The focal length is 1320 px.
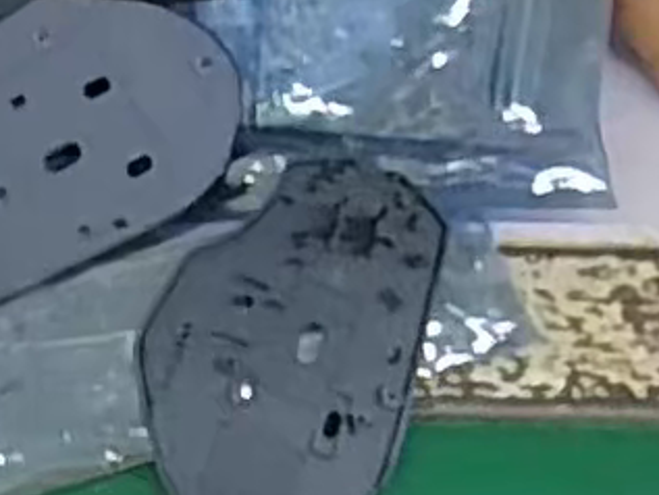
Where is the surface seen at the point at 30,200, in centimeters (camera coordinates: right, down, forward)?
(-8.6, -1.3, 37.3)

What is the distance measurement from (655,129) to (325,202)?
0.357 feet

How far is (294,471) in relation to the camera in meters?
0.363

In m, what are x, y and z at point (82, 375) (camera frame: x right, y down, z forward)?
(-0.069, 0.036, 0.366)

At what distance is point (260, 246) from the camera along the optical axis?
379mm

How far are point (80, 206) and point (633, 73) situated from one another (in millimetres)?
177

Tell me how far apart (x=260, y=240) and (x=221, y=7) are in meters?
0.085

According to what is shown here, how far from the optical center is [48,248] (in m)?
0.375

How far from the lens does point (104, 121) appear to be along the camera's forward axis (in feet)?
1.245

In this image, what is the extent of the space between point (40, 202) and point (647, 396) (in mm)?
178

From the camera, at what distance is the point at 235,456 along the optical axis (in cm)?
36.2

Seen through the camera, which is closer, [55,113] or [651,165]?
[55,113]

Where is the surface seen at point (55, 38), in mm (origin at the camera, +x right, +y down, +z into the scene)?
(-80, -60, 373)

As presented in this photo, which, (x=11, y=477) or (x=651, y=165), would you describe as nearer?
(x=11, y=477)

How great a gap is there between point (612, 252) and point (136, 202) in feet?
0.463

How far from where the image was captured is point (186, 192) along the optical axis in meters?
0.387

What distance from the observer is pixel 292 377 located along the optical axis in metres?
0.370

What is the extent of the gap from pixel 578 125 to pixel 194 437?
14.4cm

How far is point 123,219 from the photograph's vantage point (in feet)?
1.249

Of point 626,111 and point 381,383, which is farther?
point 626,111

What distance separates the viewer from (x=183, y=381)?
36.6 cm
